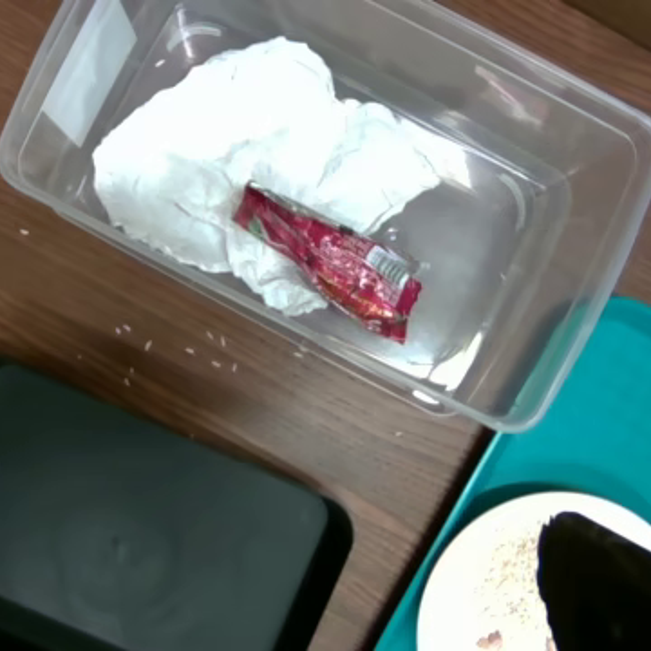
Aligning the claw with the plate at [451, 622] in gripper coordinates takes 126 millimeters to the right and 278 millimeters down.
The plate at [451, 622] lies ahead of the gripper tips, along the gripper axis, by 194 millimeters.
